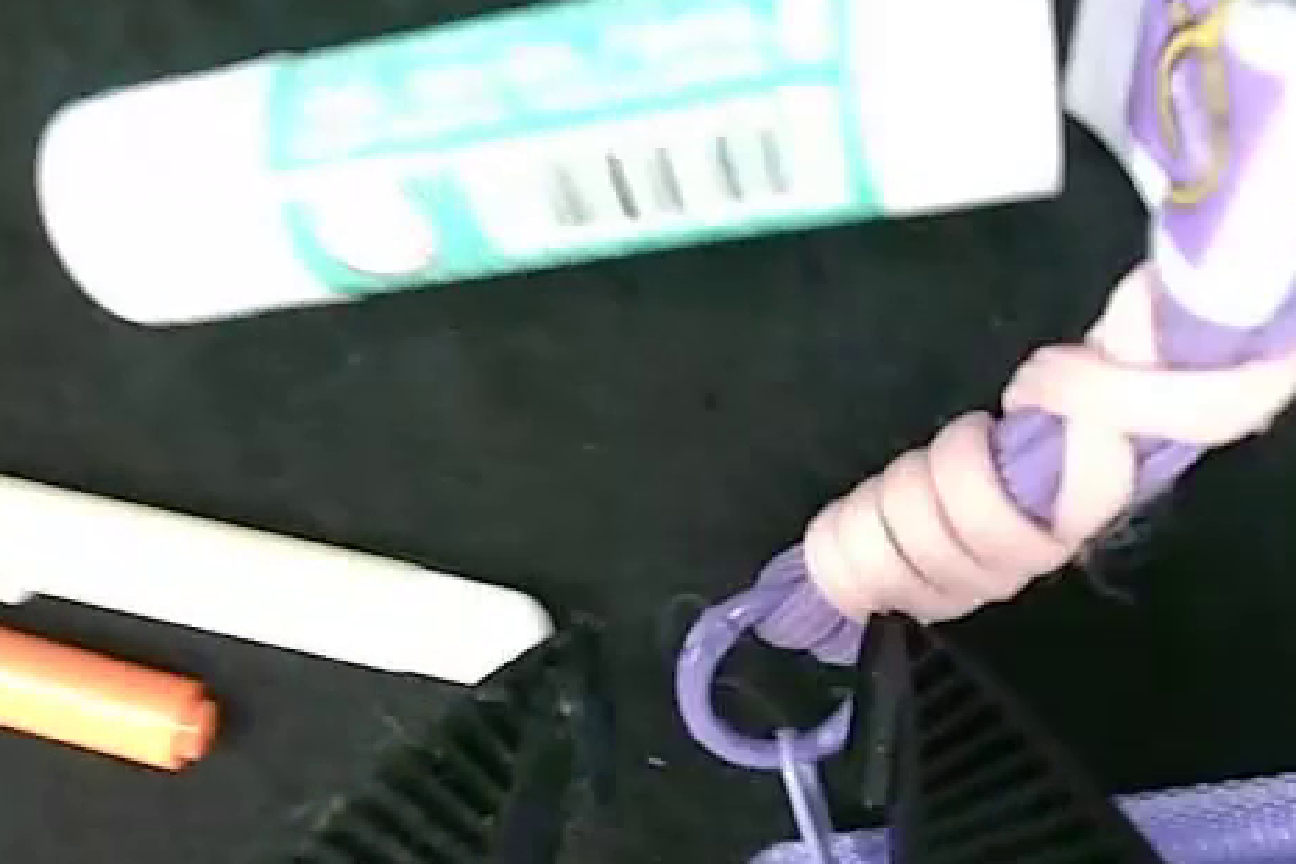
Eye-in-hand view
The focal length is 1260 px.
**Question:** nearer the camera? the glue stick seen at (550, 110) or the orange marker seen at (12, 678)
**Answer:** The glue stick

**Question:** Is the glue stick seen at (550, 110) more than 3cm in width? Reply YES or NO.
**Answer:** NO

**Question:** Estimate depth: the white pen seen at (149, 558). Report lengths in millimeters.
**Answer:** 145mm

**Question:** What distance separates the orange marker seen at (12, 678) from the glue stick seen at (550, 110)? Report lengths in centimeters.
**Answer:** 11.0cm

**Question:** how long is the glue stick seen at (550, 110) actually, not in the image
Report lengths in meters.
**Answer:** 0.085m

